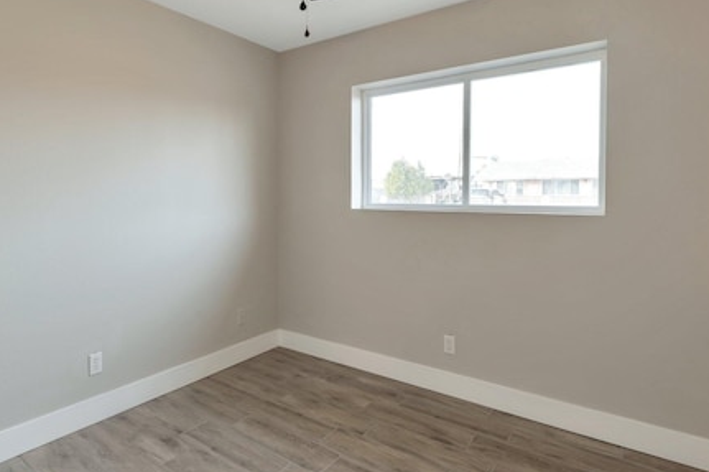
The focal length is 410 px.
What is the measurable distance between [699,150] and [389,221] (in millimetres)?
1631

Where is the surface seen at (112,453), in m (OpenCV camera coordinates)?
(-1.24, 1.11, 1.99)

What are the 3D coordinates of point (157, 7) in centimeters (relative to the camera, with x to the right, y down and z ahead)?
(-127, -147, 240)

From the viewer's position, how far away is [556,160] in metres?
2.63

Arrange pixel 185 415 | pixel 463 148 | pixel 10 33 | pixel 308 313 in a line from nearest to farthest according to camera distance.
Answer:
pixel 10 33
pixel 185 415
pixel 463 148
pixel 308 313

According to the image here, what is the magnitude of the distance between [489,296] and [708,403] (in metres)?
1.03

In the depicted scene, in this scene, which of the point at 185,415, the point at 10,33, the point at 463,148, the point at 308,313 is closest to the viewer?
the point at 10,33

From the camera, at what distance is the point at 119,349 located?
92.2 inches

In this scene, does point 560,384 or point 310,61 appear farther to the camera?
point 310,61

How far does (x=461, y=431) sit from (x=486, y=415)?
28cm

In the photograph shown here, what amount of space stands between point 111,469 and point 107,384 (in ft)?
1.89

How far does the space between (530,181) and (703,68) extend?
0.89m

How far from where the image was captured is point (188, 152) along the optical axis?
8.86 ft

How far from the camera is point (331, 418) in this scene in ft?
8.26

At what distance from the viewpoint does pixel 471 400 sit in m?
2.85

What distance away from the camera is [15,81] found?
69.6 inches

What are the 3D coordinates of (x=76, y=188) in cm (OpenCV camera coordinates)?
(-155, -27, 206)

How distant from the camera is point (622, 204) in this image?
7.90 ft

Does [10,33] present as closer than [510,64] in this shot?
Yes

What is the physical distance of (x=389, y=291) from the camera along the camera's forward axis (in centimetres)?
310

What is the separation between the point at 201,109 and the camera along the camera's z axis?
2774mm

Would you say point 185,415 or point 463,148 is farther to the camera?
point 463,148

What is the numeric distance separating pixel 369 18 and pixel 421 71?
517 millimetres
